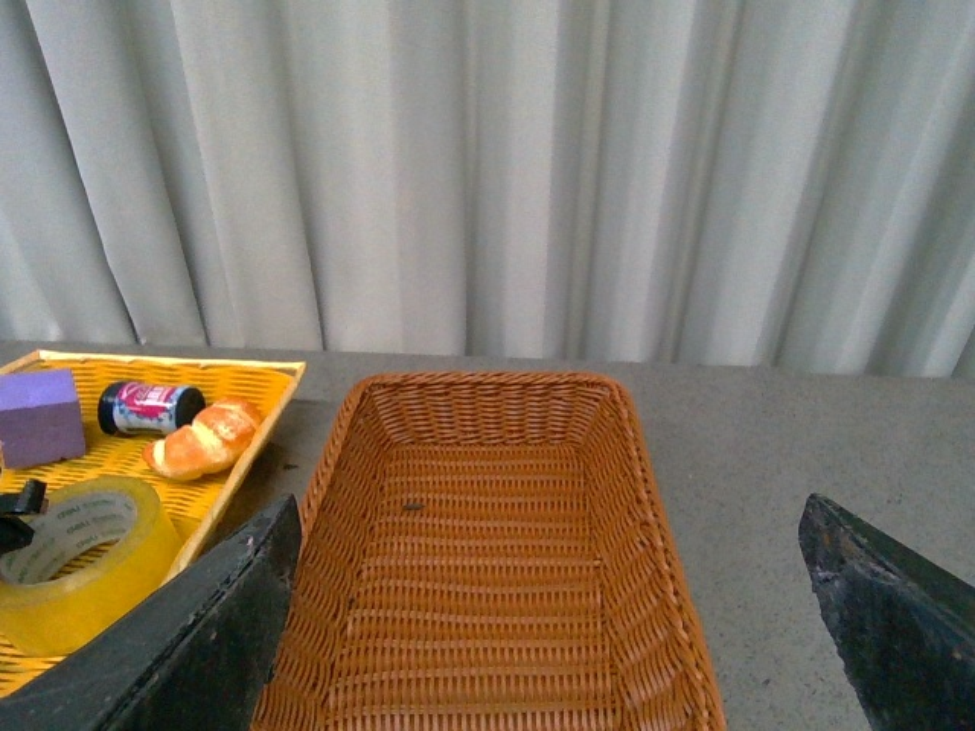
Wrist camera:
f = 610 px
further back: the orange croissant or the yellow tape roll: orange croissant
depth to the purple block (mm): 505
